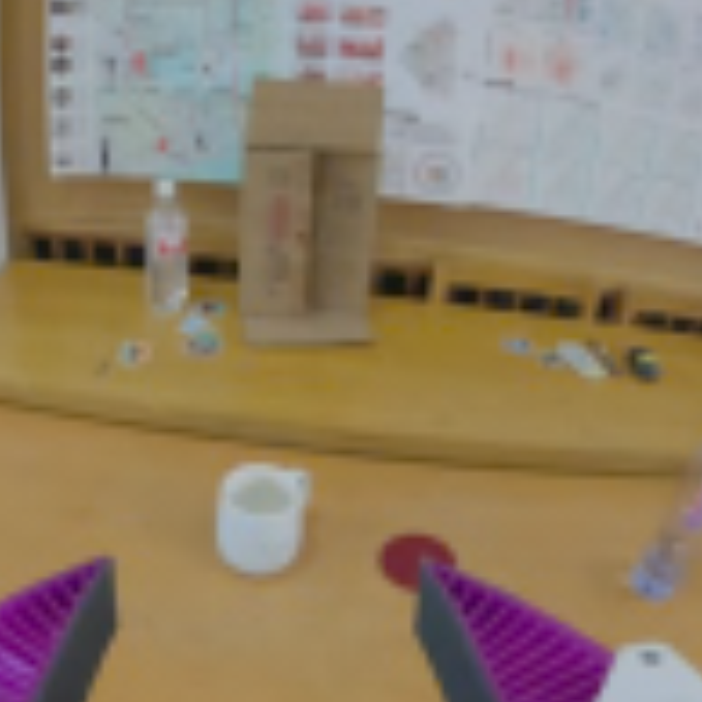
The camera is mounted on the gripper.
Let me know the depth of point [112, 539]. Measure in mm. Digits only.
673
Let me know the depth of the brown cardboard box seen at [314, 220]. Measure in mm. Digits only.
1056
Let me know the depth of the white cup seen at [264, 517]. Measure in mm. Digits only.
607
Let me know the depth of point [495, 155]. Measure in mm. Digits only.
1137
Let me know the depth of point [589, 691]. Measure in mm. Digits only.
96
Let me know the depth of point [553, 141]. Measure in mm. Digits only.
1121
